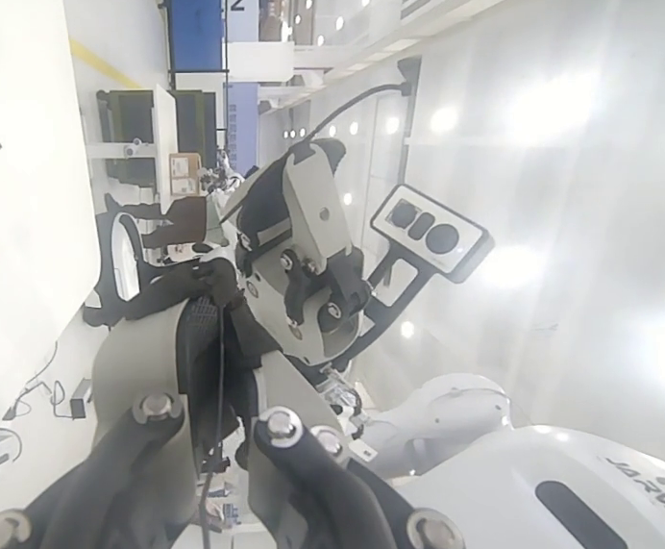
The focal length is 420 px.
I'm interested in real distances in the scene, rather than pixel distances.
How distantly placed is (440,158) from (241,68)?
304.8 centimetres

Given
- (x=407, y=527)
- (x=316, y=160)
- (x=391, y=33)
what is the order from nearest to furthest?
(x=407, y=527) < (x=316, y=160) < (x=391, y=33)

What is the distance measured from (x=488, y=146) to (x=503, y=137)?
151 mm

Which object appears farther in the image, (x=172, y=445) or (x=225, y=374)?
(x=225, y=374)

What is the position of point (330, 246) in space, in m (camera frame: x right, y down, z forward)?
(-0.004, -0.011, 0.198)

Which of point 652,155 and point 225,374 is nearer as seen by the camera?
point 225,374

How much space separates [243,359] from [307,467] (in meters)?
0.036

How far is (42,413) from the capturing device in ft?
5.469

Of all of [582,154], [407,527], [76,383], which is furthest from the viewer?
[582,154]

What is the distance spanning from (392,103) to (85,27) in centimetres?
434.9

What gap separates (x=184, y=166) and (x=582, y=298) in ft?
11.879

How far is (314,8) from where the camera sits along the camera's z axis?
6610mm

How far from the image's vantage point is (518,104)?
4973 mm

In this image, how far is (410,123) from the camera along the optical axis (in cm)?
614.1

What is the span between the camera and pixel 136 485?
72 millimetres

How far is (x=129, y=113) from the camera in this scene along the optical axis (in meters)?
2.717

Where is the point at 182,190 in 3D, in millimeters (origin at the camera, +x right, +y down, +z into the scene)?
(-857, -458, 2303)

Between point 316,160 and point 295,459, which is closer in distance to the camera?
point 295,459

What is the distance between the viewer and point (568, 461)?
400 mm

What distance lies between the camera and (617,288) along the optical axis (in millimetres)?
4134

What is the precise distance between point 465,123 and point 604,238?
6.526 ft

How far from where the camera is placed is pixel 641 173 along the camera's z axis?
4079mm

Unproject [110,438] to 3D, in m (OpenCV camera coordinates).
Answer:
(-0.046, 0.034, 0.077)
